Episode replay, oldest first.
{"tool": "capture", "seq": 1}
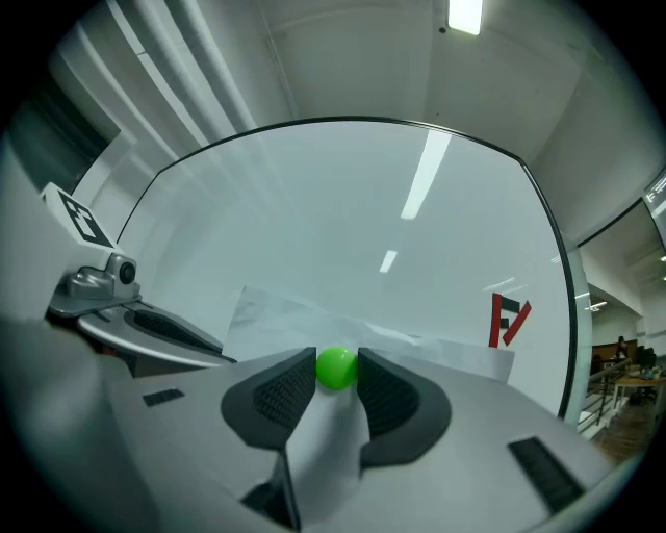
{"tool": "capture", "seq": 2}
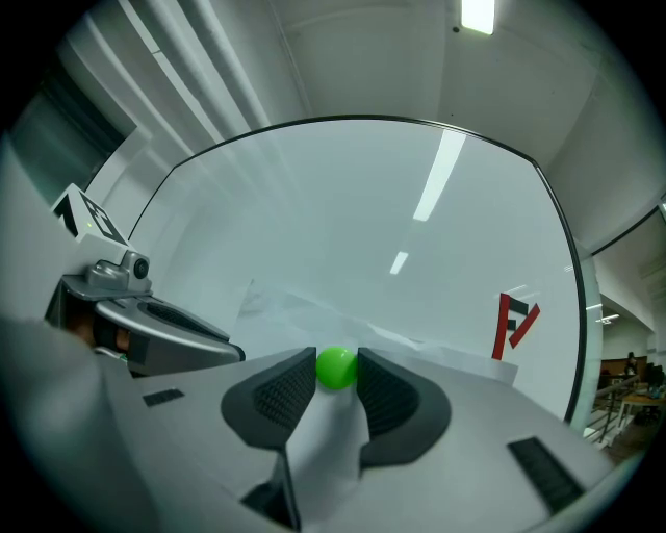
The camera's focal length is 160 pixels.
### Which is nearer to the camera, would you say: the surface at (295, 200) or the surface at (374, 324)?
surface at (374, 324)

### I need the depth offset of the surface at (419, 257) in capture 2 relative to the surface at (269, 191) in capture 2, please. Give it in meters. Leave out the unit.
-0.064

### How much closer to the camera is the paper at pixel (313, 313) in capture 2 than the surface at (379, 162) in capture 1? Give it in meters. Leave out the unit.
0.052

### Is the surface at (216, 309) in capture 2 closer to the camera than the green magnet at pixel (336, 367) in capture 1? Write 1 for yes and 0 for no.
0

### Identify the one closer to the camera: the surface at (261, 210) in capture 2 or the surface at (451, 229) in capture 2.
surface at (451, 229) in capture 2

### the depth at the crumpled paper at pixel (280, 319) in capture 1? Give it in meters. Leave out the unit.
0.119

